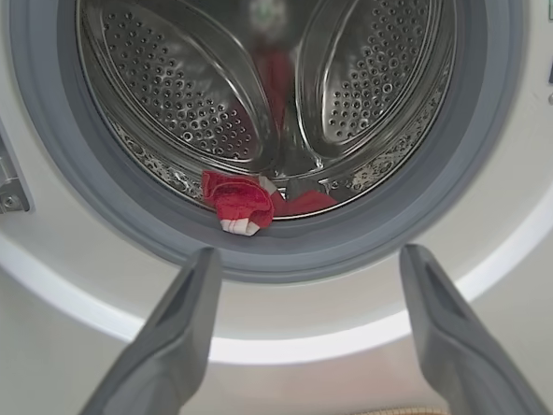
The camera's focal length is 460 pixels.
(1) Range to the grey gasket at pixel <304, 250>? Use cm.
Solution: I'd estimate 39.0 centimetres.
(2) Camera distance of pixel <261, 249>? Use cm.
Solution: Estimated at 39.1 centimetres.
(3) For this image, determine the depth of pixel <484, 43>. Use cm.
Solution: The depth is 29.7 centimetres.
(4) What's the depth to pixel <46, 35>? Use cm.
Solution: I'd estimate 29.9 centimetres.
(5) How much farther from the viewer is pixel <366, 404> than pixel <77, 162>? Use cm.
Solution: 10.2 centimetres, approximately.
